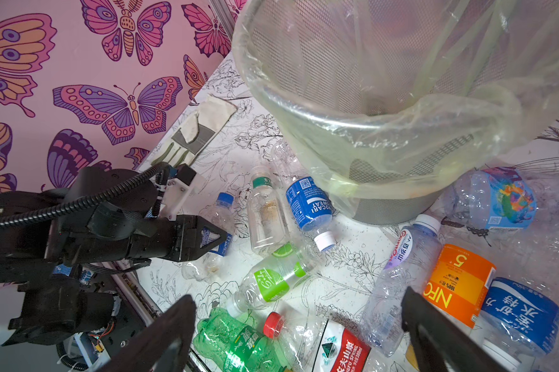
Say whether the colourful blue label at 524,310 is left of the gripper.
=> No.
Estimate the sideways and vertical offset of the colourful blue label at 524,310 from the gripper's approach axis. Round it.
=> It's 25 centimeters to the right and 13 centimeters down.
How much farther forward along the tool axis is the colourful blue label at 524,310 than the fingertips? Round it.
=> I'd say 9 centimeters.
